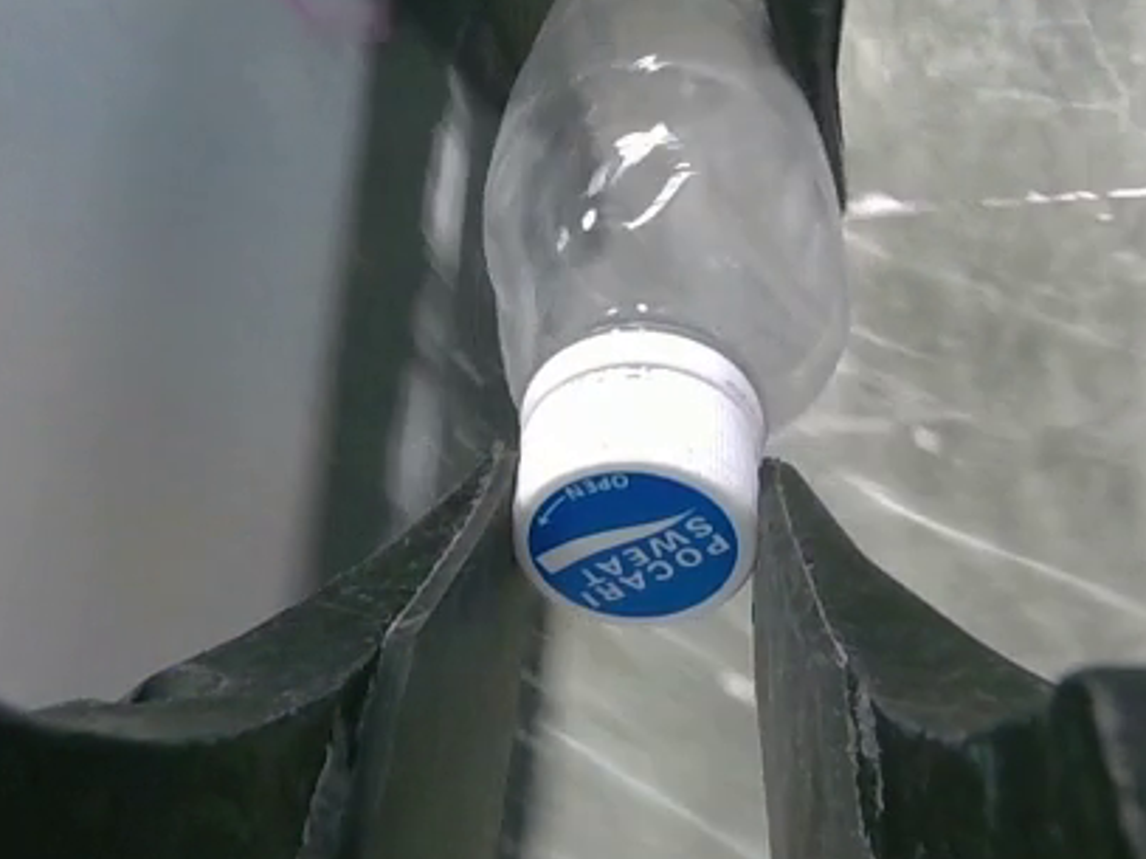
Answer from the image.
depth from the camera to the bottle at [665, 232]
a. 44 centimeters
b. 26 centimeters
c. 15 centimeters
c
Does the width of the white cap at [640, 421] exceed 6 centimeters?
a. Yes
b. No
b
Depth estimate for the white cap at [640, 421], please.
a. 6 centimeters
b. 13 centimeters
b
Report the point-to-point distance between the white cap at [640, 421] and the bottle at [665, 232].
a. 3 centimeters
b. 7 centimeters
a
